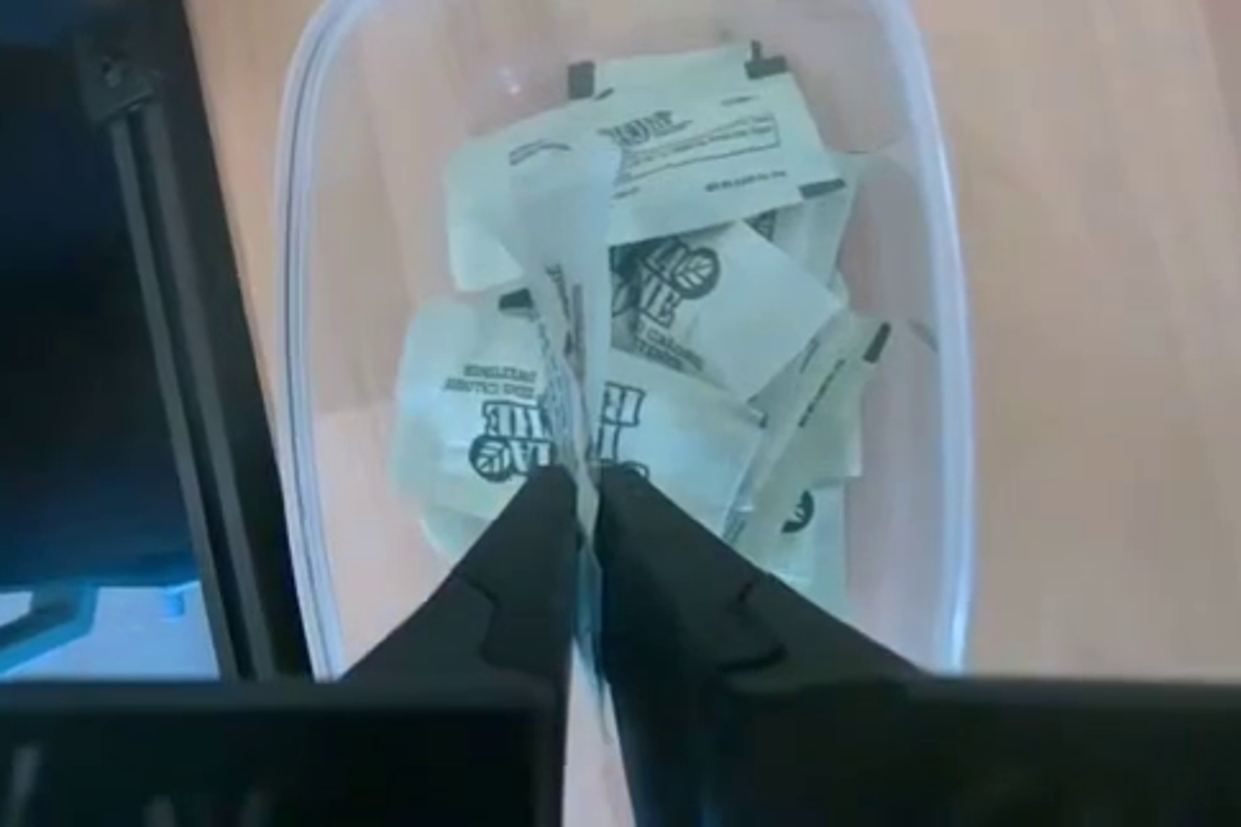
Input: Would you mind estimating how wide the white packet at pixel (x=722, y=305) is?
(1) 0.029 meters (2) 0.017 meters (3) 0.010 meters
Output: 1
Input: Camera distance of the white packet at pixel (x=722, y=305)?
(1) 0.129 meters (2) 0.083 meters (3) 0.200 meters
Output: 1
